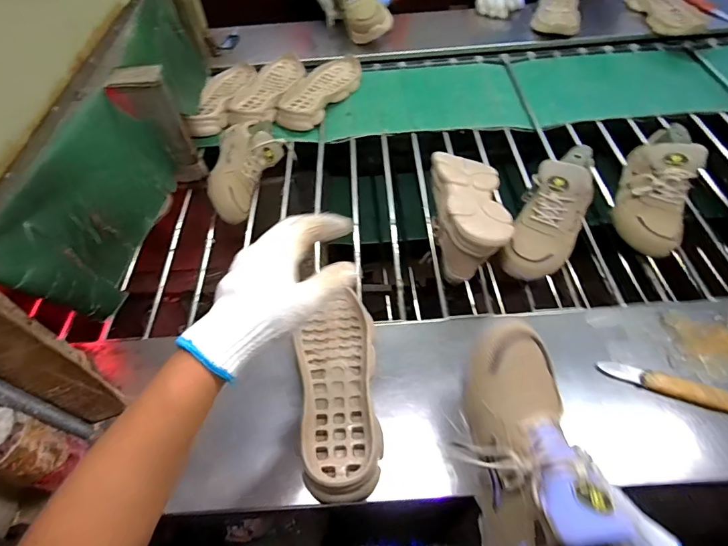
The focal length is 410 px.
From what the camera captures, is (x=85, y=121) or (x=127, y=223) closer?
(x=85, y=121)

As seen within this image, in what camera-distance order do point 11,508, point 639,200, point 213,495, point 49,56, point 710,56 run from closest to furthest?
point 11,508
point 49,56
point 639,200
point 213,495
point 710,56

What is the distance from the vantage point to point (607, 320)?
0.61m

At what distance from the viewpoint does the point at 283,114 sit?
0.94 meters

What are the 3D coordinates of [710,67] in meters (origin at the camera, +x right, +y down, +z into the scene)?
(0.891, -0.529, 1.059)

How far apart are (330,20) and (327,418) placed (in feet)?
3.59

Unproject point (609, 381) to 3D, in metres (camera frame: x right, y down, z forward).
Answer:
(0.330, 0.146, 0.552)

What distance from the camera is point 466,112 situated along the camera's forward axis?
0.99 metres

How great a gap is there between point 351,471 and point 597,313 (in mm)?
431

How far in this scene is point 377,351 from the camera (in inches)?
23.31

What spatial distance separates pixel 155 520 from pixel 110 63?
2.533 feet

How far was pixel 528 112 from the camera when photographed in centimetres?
96.6

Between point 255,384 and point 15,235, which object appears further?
point 255,384

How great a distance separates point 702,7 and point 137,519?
1627mm

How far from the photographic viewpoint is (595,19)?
4.201 ft

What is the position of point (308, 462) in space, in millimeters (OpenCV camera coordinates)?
(-64, 215, 461)

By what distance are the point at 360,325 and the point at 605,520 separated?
361 millimetres

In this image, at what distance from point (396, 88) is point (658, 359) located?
843mm

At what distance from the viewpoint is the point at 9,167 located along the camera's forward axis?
1.676ft

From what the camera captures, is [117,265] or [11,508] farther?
[117,265]

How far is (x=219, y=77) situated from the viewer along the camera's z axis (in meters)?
1.07

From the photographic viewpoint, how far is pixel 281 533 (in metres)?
1.04

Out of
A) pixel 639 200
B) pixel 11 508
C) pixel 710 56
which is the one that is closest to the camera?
pixel 11 508
